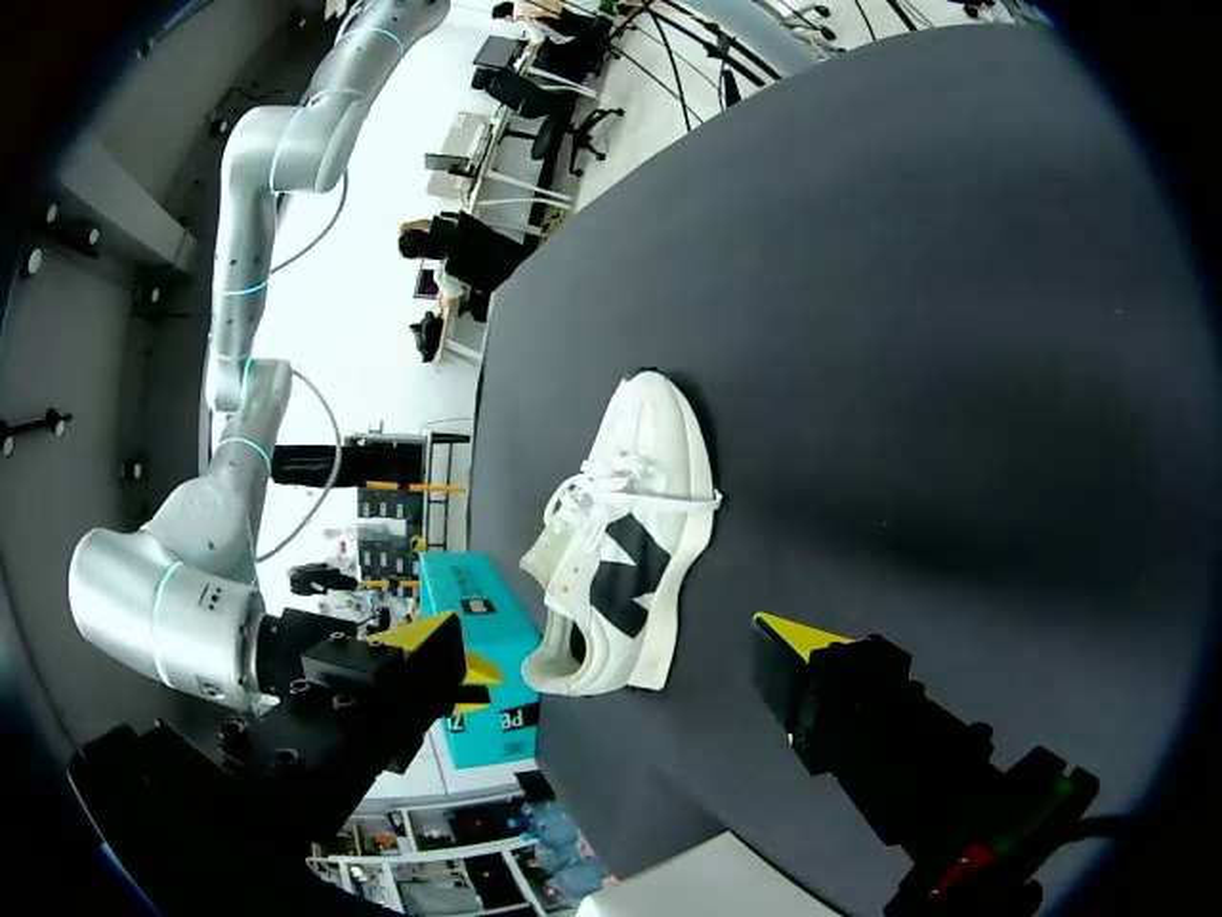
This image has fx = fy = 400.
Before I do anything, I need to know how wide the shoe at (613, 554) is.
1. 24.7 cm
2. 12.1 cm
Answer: 2. 12.1 cm
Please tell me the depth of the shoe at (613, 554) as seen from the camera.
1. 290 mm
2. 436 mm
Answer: 1. 290 mm
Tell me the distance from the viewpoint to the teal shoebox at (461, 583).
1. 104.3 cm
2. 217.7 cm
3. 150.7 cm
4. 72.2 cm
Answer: 4. 72.2 cm
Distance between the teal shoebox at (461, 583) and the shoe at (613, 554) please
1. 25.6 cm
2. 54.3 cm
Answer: 2. 54.3 cm
